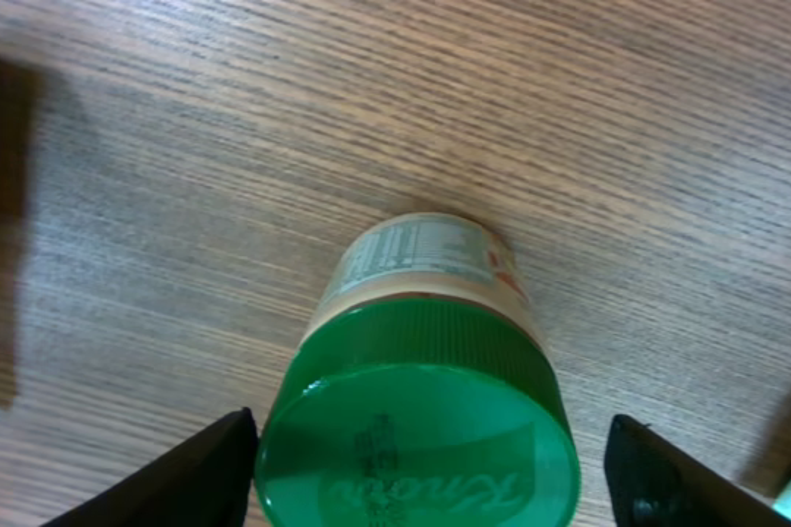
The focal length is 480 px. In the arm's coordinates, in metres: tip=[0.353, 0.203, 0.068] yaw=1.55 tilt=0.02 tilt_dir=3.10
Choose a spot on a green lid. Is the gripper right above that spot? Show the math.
Green lid: pixel (416, 438)
Spot straight below the gripper: (429, 436)
Offset right in the picture ~ -0.003 m
Offset up in the picture ~ 0.006 m
Picture right, in the arm's axes = (cos(yaw), sin(yaw)) = (cos(1.55), sin(1.55)) = (0.021, 1.000)
Picture up, in the arm's axes = (-sin(yaw), cos(yaw)) = (-1.000, 0.021)
Move = offset right * picture right + offset up * picture up = -0.003 * (0.021, 1.000) + 0.006 * (-1.000, 0.021) = (-0.006, -0.003) m
New position = tip + move = (0.353, 0.203) + (-0.006, -0.003) = (0.347, 0.200) m
Length of the move = sqrt((-0.006)**2 + (-0.003)**2) = 0.007 m
Lined up (within 0.02 m)? 0.007 < 0.02, so yes
